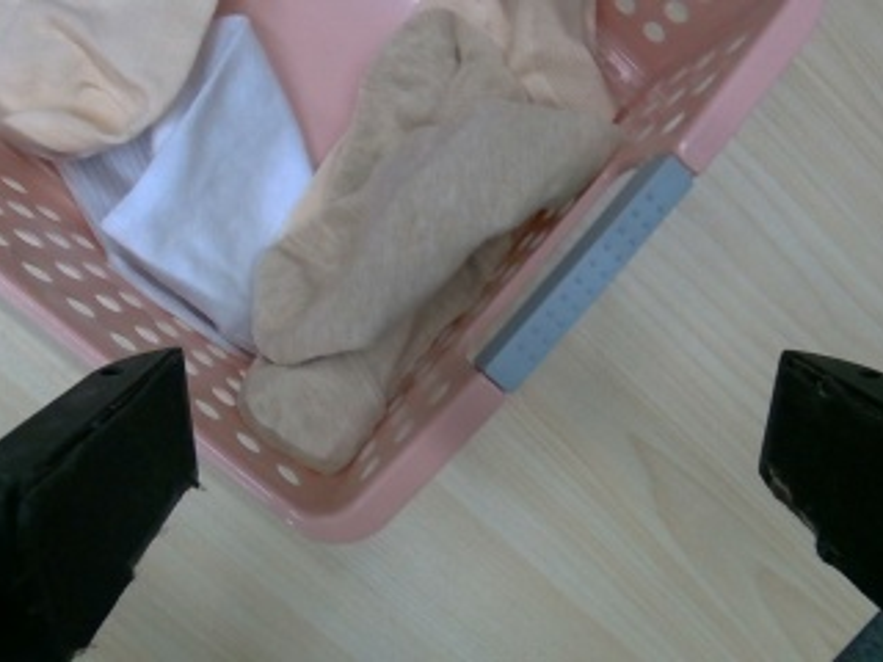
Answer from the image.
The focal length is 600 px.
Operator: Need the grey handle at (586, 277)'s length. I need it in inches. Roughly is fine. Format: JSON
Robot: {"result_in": 3}
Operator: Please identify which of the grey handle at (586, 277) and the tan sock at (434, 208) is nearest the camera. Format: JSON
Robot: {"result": "grey handle"}
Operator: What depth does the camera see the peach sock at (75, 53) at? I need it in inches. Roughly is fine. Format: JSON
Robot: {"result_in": 8}
